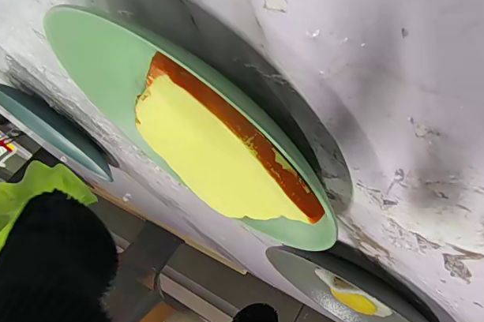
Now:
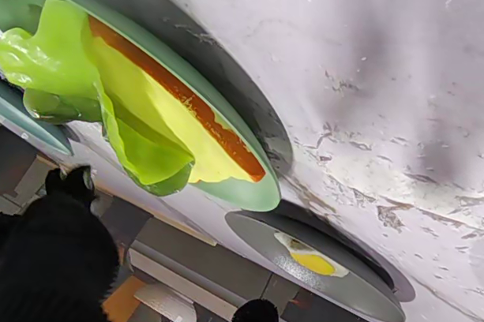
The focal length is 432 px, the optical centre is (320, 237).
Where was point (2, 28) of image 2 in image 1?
[63, 62]
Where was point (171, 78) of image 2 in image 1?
[237, 117]
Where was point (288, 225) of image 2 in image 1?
[334, 263]
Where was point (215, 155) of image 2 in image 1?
[271, 193]
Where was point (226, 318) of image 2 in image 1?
out of view
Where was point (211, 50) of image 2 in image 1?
[281, 91]
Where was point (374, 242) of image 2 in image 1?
[428, 287]
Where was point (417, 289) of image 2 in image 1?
out of view
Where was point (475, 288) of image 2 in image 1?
out of view
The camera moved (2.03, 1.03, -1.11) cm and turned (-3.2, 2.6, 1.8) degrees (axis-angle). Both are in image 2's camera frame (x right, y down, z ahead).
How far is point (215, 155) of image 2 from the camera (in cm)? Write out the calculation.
Match in image 1: (271, 193)
Lens distortion: small
Without the rotation = (271, 193) rotated by (3.2, -2.6, -1.8) degrees = (249, 170)
Disparity in x = 249 − 215 = 34 px
Pixels from centre = 249 − 320 = -71 px
Depth = (focal length × move right − pixels from centre × move ahead) ÷ disparity = (432 × 2.03 − (-71) × (-1.11)) ÷ 34 = (876.96 − 78.81) ÷ 34 = 798.15 ÷ 34 = 23.5 cm
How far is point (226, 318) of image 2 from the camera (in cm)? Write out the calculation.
Match in image 1: out of view, so can't triangulate
Depth by eye ≈ 71.1 cm
